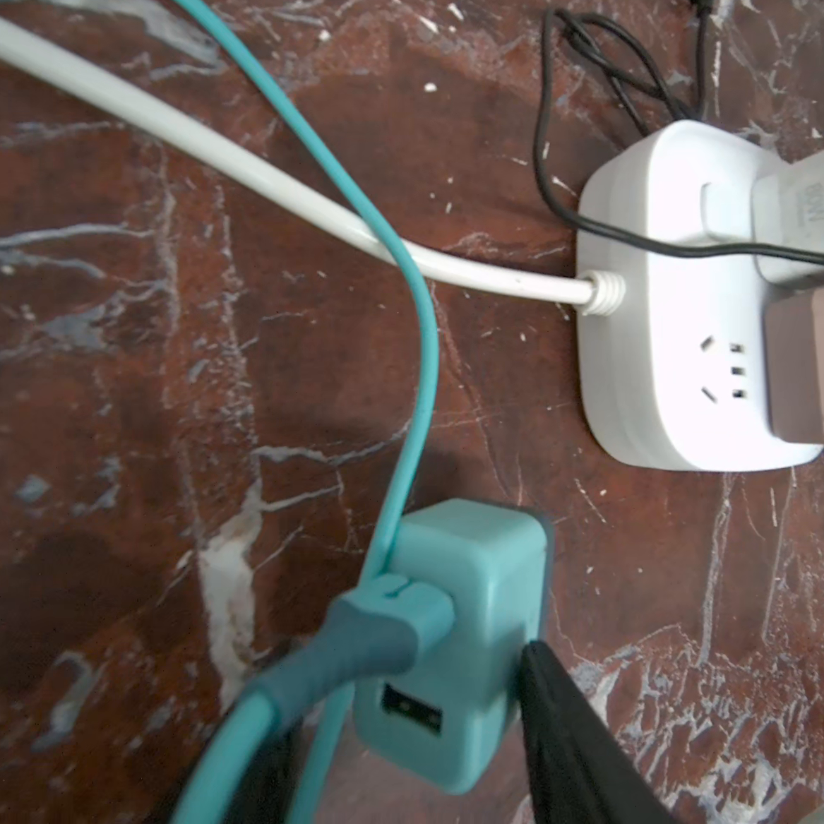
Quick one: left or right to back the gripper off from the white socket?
left

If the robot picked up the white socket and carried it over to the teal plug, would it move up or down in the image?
down

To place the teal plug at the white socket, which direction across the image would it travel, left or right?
right

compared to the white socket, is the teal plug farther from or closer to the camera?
closer

